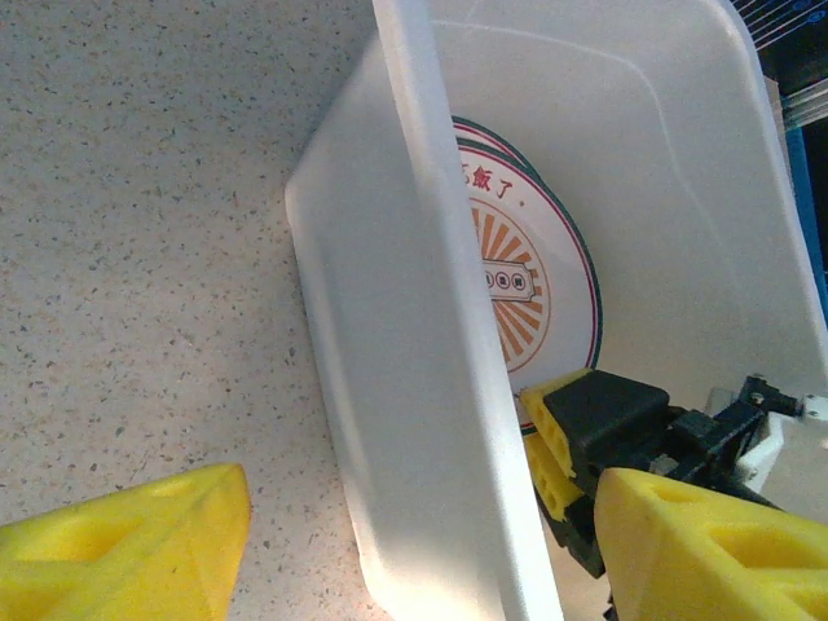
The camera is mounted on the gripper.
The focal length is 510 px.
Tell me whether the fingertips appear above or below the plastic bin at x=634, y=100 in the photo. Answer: below
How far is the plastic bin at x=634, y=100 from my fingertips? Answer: approx. 11.5 inches
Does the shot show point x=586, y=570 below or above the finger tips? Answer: below
